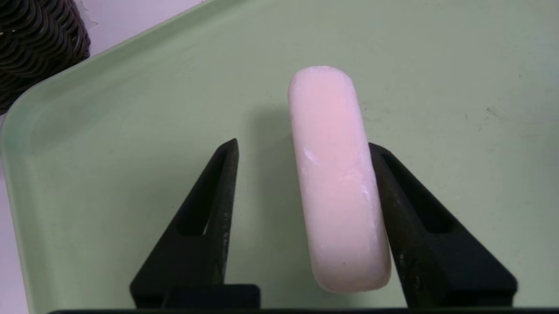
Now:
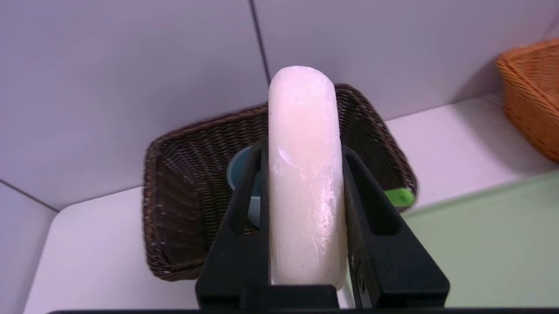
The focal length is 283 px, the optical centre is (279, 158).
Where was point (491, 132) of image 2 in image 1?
out of view
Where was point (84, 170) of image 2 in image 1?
out of view
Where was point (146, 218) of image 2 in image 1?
out of view
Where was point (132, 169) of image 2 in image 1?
out of view
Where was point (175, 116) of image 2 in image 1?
out of view
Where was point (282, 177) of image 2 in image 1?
moved
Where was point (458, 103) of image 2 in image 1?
out of view
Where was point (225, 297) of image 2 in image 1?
on the gripper
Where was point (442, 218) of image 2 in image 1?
[206, 41]
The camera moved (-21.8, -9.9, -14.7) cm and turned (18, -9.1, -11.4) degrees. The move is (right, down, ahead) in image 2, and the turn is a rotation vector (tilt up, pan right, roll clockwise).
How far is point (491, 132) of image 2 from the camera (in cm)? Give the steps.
Same point in image 1: out of view, so can't triangulate
Depth by eye ~ 43.1 cm
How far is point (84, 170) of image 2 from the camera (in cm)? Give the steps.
Same point in image 1: out of view, so can't triangulate
Depth by eye ~ 41.6 cm
